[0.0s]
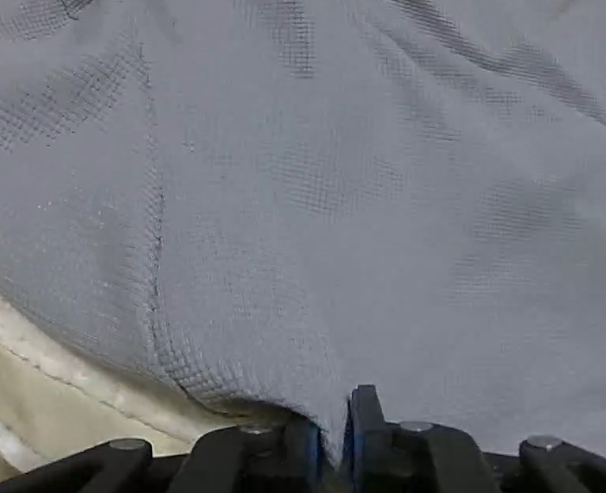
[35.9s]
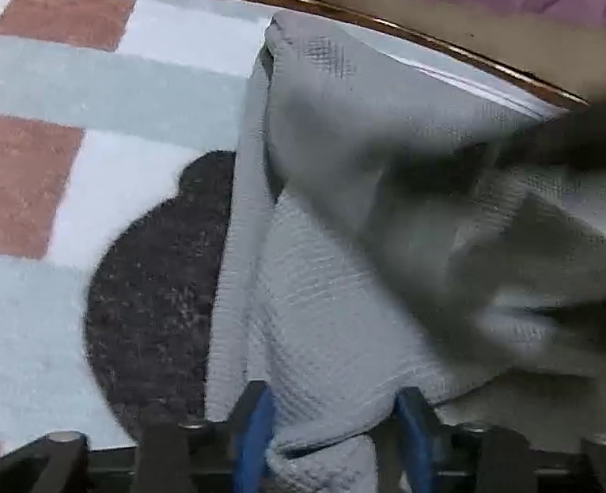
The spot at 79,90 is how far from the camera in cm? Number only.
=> 24.5
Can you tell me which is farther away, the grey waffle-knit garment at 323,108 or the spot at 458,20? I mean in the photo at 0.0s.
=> spot at 458,20
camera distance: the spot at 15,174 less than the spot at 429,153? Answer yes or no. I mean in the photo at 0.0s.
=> yes
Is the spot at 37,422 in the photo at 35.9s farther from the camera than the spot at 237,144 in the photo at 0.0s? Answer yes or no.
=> no
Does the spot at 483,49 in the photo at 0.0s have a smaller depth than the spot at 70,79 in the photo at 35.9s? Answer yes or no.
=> no
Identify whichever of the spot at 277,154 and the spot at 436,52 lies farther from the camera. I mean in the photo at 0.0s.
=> spot at 436,52
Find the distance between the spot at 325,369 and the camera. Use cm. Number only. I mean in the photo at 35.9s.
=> 15.7
